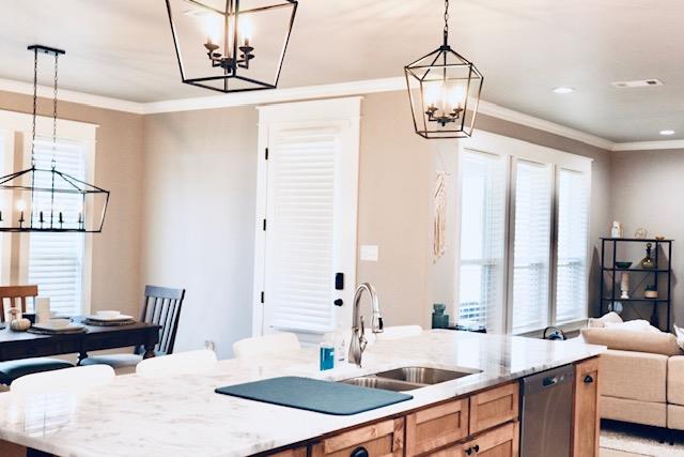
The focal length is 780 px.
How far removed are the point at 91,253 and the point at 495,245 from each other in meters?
3.77

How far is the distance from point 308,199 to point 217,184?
3.57 feet

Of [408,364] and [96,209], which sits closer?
[408,364]

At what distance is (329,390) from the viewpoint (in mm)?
2670

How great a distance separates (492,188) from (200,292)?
9.56 feet

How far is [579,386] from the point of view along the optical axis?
382 cm

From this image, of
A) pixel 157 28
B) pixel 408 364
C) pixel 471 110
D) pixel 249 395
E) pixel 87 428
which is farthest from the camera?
pixel 471 110

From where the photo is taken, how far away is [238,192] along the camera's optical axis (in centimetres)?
685

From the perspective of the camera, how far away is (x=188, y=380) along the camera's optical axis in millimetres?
2750

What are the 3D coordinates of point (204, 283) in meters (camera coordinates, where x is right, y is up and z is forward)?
(-1.25, -0.50, 7.08)

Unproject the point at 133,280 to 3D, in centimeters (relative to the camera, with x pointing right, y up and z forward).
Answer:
(-200, -50, 743)

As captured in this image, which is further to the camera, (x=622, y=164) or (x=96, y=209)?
(x=622, y=164)

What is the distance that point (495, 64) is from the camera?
5289 millimetres

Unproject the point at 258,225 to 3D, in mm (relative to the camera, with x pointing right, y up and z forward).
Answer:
(-717, 27, 6641)

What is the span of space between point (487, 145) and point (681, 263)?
3759 millimetres

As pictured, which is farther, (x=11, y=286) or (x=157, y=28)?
(x=11, y=286)

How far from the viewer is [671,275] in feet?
30.7

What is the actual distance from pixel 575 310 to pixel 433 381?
6.13m

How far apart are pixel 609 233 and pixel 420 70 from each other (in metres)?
5.34

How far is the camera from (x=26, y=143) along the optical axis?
6.43 meters

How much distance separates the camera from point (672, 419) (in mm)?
5375

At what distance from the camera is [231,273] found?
689 cm

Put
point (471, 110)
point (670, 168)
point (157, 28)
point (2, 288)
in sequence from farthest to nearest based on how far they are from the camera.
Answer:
point (670, 168) → point (471, 110) → point (2, 288) → point (157, 28)
